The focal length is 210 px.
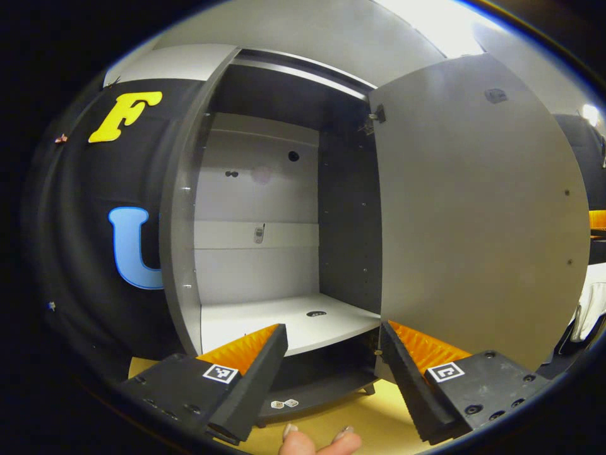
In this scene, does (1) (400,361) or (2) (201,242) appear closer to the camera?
(1) (400,361)

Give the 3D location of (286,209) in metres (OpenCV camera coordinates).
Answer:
(-0.048, -0.060, 0.593)

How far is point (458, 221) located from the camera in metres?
0.236

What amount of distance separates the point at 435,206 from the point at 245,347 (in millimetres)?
328

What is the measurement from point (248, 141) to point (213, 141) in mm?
111

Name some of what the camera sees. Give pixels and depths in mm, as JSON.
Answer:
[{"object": "open cabinet", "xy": [257, 253], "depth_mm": 545}]

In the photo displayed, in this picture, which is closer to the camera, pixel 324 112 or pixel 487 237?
pixel 487 237

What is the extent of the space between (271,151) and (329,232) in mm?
334

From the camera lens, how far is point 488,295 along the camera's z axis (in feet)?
0.586

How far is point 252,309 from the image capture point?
0.471 metres

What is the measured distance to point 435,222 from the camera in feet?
0.895

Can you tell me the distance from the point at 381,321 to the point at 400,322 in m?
0.050

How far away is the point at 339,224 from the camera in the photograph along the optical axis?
1.727ft

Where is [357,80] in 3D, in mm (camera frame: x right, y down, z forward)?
(124, -445, 386)

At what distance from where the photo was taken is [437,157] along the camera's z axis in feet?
0.862

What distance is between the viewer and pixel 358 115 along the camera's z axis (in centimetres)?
45.4

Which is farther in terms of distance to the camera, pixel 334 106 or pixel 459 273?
pixel 334 106

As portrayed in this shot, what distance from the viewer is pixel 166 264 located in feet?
0.614
